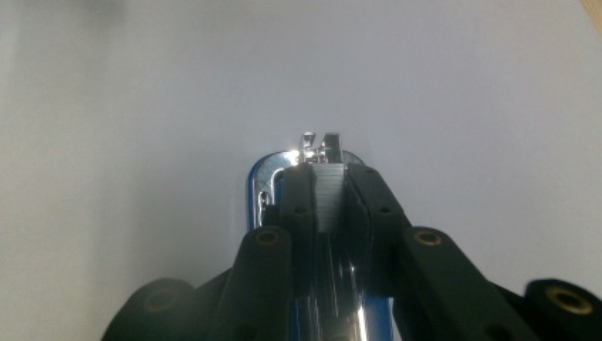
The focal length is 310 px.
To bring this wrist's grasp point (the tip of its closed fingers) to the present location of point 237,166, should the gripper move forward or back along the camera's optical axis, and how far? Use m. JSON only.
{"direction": "forward", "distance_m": 0.039}

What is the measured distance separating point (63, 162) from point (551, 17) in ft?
1.020

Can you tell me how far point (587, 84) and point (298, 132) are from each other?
0.614 feet

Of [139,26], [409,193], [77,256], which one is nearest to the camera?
[77,256]

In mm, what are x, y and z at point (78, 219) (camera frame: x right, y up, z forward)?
(-98, -21, 135)

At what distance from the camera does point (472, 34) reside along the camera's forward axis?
199 millimetres

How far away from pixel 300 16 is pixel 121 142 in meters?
0.127

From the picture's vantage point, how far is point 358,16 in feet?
0.641

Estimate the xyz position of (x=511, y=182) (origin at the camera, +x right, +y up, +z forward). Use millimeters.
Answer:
(113, -6, 163)

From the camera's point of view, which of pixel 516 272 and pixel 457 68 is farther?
pixel 457 68

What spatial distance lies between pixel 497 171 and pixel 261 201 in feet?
0.424

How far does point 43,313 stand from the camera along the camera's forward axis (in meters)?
0.121

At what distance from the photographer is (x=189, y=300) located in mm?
58

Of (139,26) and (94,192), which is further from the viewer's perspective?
(139,26)

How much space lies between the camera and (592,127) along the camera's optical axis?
181 millimetres

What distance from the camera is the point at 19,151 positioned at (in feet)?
0.470

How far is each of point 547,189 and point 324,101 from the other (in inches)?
5.05

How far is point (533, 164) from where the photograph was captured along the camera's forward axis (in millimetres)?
168

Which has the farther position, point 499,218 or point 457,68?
point 457,68

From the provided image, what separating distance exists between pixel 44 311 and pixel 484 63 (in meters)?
0.260

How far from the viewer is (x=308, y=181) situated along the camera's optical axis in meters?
0.092

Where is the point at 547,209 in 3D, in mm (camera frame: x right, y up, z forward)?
(129, -20, 159)

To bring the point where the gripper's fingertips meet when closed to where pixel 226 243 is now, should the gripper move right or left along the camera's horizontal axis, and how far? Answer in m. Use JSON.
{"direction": "left", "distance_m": 0.042}

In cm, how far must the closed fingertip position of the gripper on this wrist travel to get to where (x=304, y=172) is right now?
1.9

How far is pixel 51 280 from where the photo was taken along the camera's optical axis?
0.126m

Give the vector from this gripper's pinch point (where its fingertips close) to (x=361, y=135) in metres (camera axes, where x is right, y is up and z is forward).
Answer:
(0.024, 0.027, 0.052)

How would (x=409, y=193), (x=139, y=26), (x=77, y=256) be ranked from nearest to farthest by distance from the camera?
(x=77, y=256)
(x=409, y=193)
(x=139, y=26)
